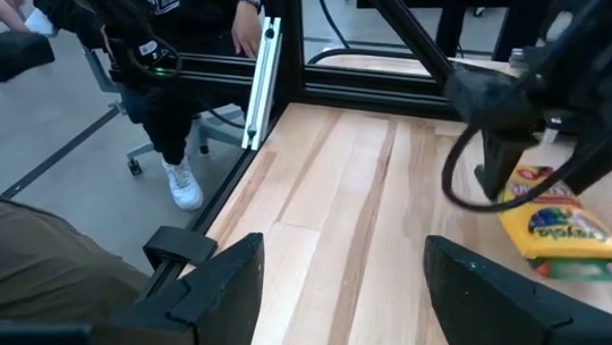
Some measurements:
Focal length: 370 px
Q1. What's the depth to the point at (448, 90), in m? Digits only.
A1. 0.255

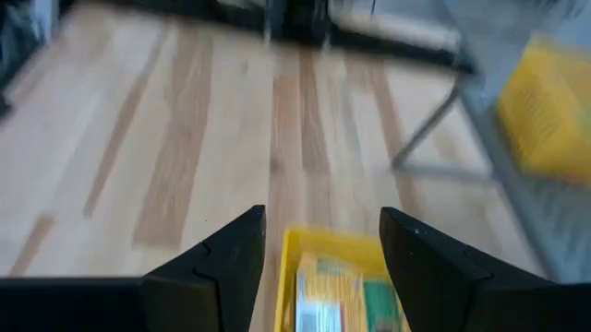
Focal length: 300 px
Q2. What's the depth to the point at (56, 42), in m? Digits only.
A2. 0.422

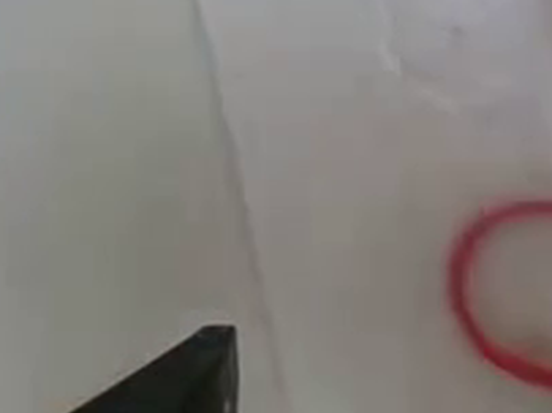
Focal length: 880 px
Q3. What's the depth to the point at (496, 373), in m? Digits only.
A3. 0.123

